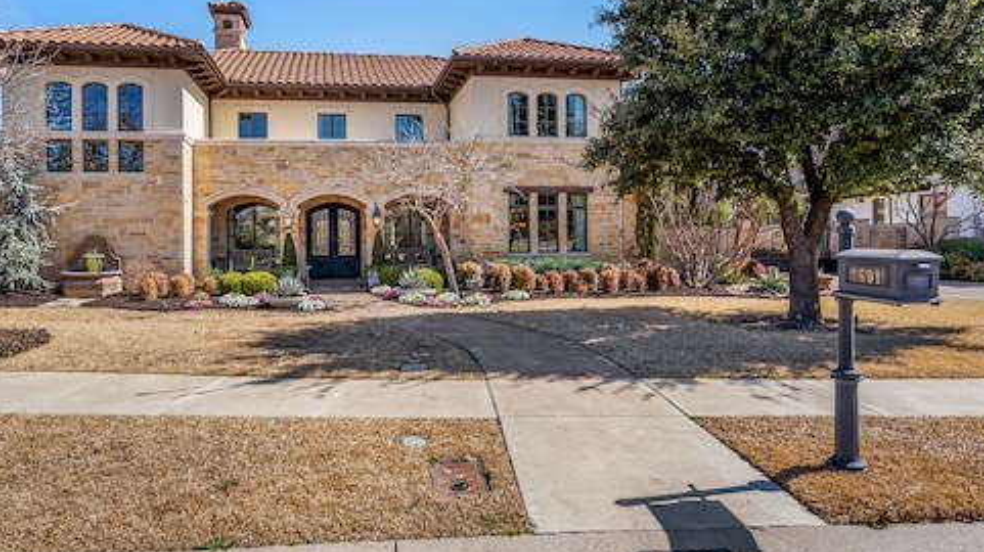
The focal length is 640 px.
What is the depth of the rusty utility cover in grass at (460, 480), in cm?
439.5
